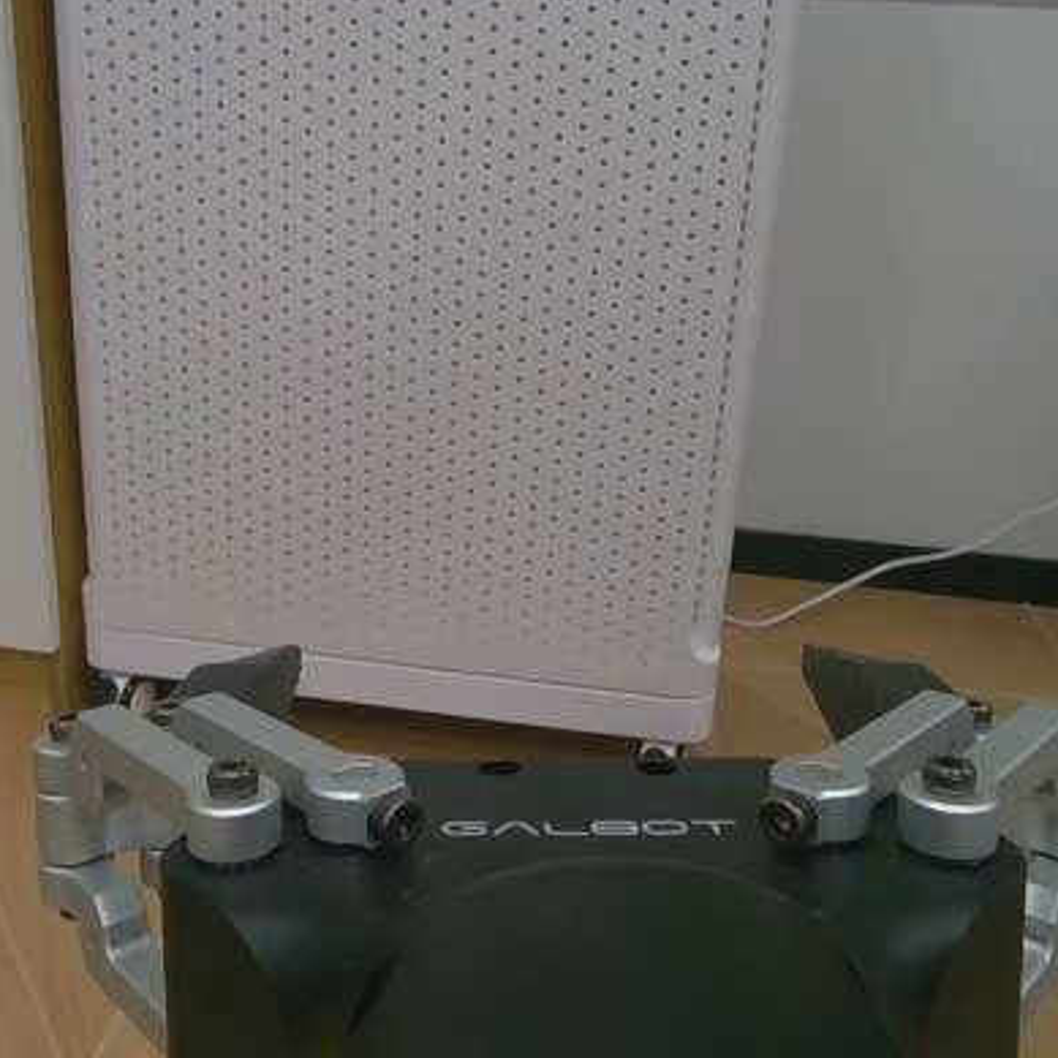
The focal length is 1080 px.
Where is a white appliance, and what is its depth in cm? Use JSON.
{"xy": [425, 31], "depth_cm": 77.1}
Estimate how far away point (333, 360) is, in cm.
85.6
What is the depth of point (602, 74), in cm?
76.4
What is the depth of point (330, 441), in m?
0.88
